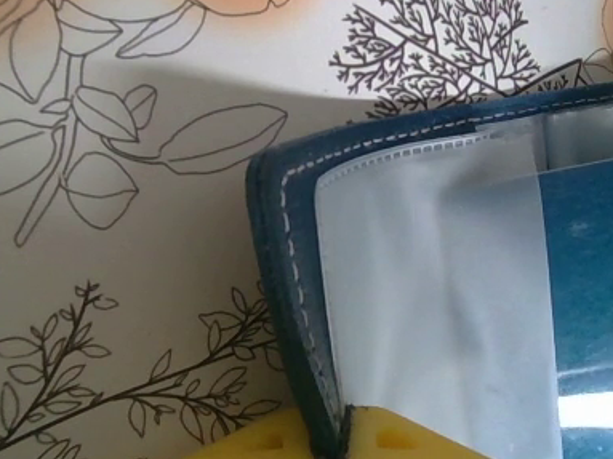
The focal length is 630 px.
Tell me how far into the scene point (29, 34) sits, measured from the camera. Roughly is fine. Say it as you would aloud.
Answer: Eight centimetres.
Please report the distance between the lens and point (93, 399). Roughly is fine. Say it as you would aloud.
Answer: Eight centimetres.
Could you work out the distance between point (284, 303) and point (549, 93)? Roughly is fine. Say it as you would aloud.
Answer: Seven centimetres.
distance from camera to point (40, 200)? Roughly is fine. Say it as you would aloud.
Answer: Eight centimetres.
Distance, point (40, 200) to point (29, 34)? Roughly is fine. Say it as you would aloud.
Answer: Two centimetres.
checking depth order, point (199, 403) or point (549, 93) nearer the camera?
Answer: Point (199, 403).
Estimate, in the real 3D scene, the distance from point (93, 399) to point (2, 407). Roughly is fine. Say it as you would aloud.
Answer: One centimetre.
